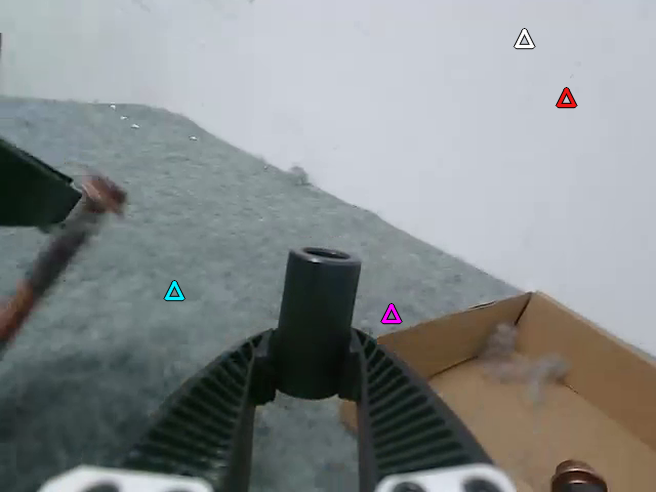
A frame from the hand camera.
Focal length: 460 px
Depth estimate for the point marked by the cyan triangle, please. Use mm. About 266 mm.
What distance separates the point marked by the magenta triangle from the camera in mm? Close to 322 mm.
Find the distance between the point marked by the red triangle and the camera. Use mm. Maybe 367 mm.
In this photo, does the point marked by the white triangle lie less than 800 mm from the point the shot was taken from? yes
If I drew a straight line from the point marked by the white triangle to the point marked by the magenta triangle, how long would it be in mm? Roughly 249 mm.
